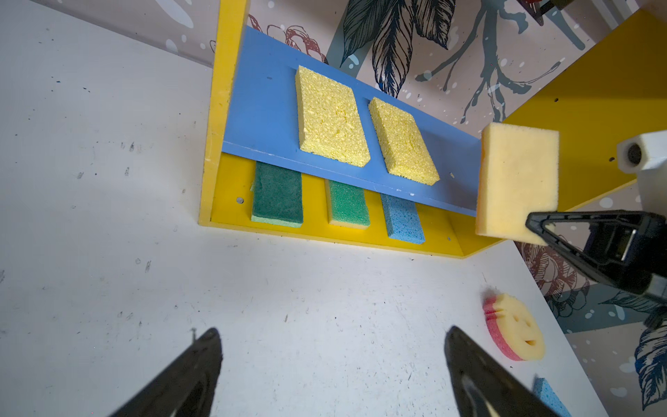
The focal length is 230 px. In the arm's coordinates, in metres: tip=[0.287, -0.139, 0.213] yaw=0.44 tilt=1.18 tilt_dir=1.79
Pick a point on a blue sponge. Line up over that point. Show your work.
Blue sponge: at (401, 218)
Spot straight below the gripper: (238, 373)
Gap right in the picture ≈ 0.235 m
Gap up in the picture ≈ 0.230 m
Picture right, in the arm's axes = (cos(yaw), sin(yaw)) = (cos(0.44), sin(0.44)) = (0.905, 0.426)
Picture up, in the arm's axes = (-sin(yaw), cos(yaw)) = (-0.426, 0.905)
Move = gap right · picture right + gap up · picture up = 0.235 · (0.905, 0.426) + 0.230 · (-0.426, 0.905) = (0.115, 0.308) m
Target = tip + move = (0.287, -0.139) + (0.115, 0.308) = (0.402, 0.169) m
Distance to move = √(0.115² + 0.308²) = 0.329 m
Lined up before the move (within 0.02 m)? 0.329 ≥ 0.02, so no
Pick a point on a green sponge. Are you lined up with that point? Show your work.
Green sponge: at (276, 187)
Spot straight below the gripper: (238, 373)
Gap right in the picture ≈ -0.002 m
Gap up in the picture ≈ 0.205 m
Picture right, in the arm's axes = (cos(yaw), sin(yaw)) = (cos(0.44), sin(0.44)) = (0.905, 0.426)
Picture up, in the arm's axes = (-sin(yaw), cos(yaw)) = (-0.426, 0.905)
Move = gap right · picture right + gap up · picture up = -0.002 · (0.905, 0.426) + 0.205 · (-0.426, 0.905) = (-0.089, 0.185) m
Target = tip + move = (0.287, -0.139) + (-0.089, 0.185) = (0.198, 0.046) m
Distance to move = √((-0.089)² + 0.185²) = 0.205 m
Lined up (within 0.02 m)? 0.205 ≥ 0.02, so no
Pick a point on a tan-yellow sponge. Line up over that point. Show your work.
Tan-yellow sponge: at (332, 136)
Spot straight below the gripper: (238, 373)
Gap right in the picture ≈ 0.021 m
Gap up in the picture ≈ 0.178 m
Picture right, in the arm's axes = (cos(yaw), sin(yaw)) = (cos(0.44), sin(0.44)) = (0.905, 0.426)
Picture up, in the arm's axes = (-sin(yaw), cos(yaw)) = (-0.426, 0.905)
Move = gap right · picture right + gap up · picture up = 0.021 · (0.905, 0.426) + 0.178 · (-0.426, 0.905) = (-0.057, 0.170) m
Target = tip + move = (0.287, -0.139) + (-0.057, 0.170) = (0.230, 0.031) m
Distance to move = √((-0.057)² + 0.170²) = 0.179 m
Lined up before the move (within 0.02 m)? 0.179 ≥ 0.02, so no
